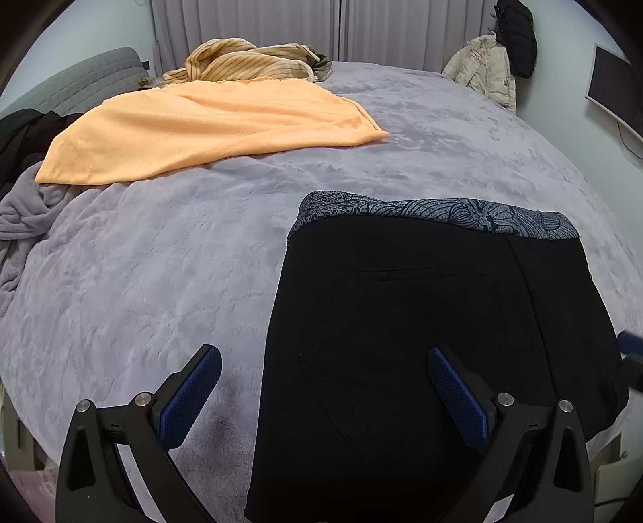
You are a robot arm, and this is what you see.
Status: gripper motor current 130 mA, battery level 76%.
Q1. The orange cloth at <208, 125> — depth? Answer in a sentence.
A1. Relative to the camera, the orange cloth at <208, 125> sits at a depth of 33.4 cm.

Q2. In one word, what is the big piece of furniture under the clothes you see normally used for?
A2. Sleeping

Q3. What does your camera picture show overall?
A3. It shows a bedroom where clothes and cloths are laid out on a grey-covered bed, with gripper jaws reaching in from the bottom of the view.

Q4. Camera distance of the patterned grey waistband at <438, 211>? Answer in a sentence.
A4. The camera is separated from the patterned grey waistband at <438, 211> by 14.9 cm.

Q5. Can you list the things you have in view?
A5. I can see a bed with a grey cover, a black garment with a patterned band, an orange cloth, a striped yellowish cloth, hanging jackets, a wall-mounted screen, curtains and gripper jaws.

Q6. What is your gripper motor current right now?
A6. My gripper motor current is 130 mA.

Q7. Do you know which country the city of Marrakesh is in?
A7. Morocco

